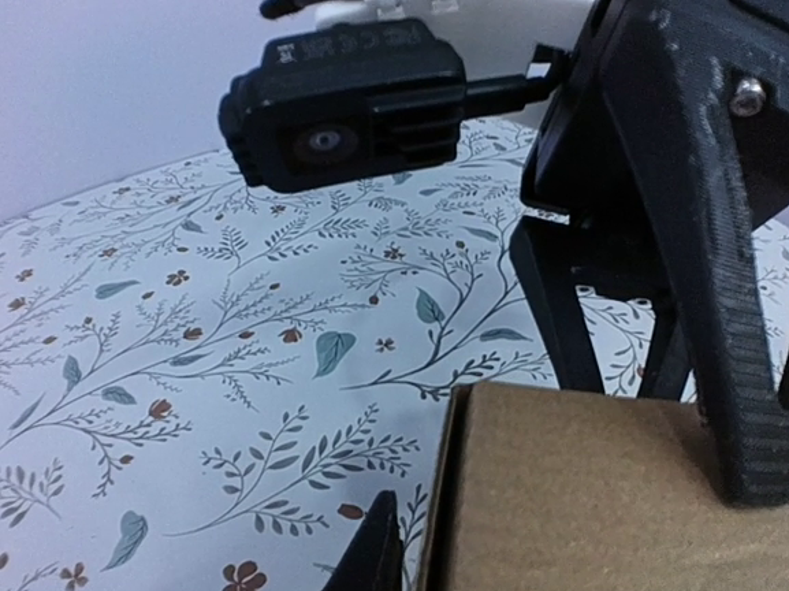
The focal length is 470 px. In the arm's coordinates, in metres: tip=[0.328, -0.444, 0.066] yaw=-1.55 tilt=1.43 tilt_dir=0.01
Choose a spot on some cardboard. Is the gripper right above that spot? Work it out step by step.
Cardboard: at (576, 498)
Spot straight below the gripper: (435, 513)
Offset right in the picture ≈ 0.018 m
Offset up in the picture ≈ -0.017 m, ignoring height (the point only appears above the landing spot because of the viewpoint)
Picture right, in the arm's axes = (cos(yaw), sin(yaw)) = (cos(-1.55), sin(-1.55)) = (0.021, -1.000)
Picture up, in the arm's axes = (-sin(yaw), cos(yaw)) = (1.000, 0.021)
Move = offset right * picture right + offset up * picture up = 0.018 * (0.021, -1.000) + (-0.017) * (1.000, 0.021) = (-0.017, -0.018) m
New position = tip + move = (0.328, -0.444) + (-0.017, -0.018) = (0.311, -0.462) m
Length of the move = sqrt((-0.017)^2 + (-0.018)^2) = 0.025 m
Lined up (within 0.02 m)? 0.025 >= 0.02, so no
